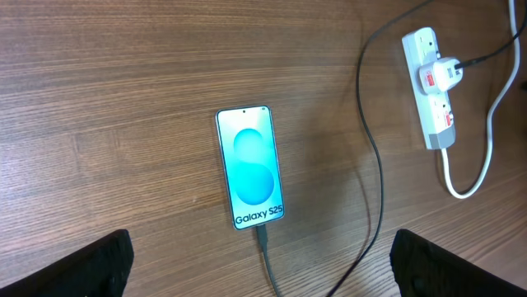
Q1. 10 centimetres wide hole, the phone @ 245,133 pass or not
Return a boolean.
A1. True

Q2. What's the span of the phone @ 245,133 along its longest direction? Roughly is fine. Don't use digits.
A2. Fourteen centimetres

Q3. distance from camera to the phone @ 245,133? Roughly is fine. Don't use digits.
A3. Thirty-three centimetres

